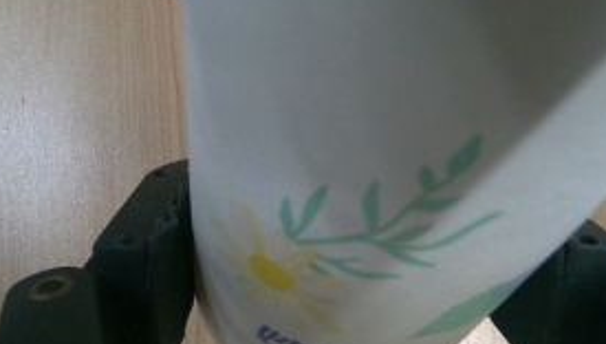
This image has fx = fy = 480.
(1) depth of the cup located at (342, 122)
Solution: about 4.6 cm
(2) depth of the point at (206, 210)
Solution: about 6.7 cm
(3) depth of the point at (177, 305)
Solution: about 7.8 cm
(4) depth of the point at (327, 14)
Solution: about 3.9 cm
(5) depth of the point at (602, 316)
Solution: about 7.2 cm
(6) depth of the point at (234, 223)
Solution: about 6.3 cm
